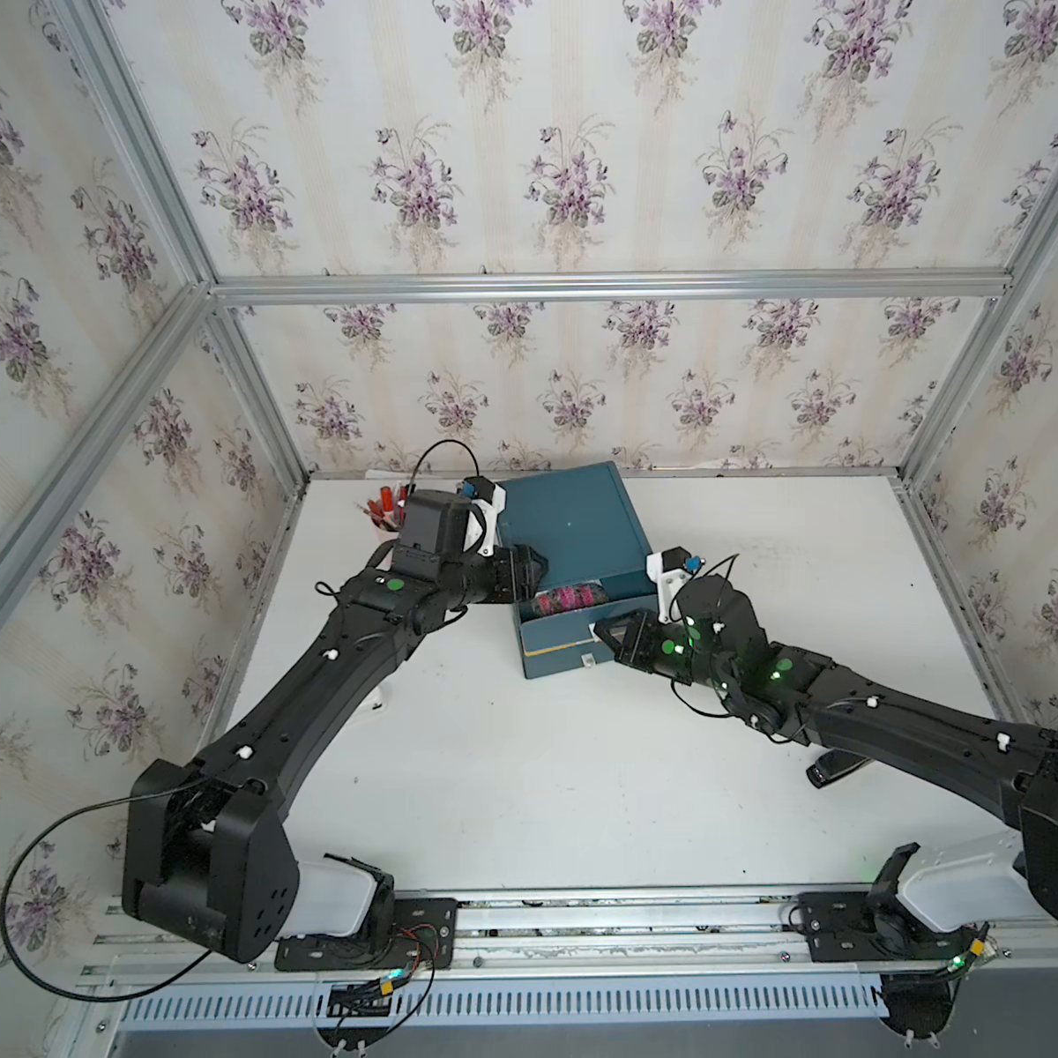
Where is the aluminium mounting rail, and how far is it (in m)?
(860, 932), 0.742 m
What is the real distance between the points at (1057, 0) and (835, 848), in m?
1.042
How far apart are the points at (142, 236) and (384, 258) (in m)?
0.301
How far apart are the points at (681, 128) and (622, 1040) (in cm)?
108.3
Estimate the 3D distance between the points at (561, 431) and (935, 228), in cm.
66.3
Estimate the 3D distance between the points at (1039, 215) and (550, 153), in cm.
68.0
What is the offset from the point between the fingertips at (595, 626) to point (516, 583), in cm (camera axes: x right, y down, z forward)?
-9.0, -5.9, -7.6
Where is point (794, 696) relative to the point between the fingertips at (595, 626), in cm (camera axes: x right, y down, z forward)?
17.6, 3.3, -21.5
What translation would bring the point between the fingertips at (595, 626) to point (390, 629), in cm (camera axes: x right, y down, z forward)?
-17.9, -3.3, -24.9
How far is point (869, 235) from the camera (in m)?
0.940
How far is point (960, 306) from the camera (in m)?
1.016
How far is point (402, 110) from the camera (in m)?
0.809
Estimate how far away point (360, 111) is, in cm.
80.7
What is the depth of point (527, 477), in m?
0.906
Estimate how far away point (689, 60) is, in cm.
78.3
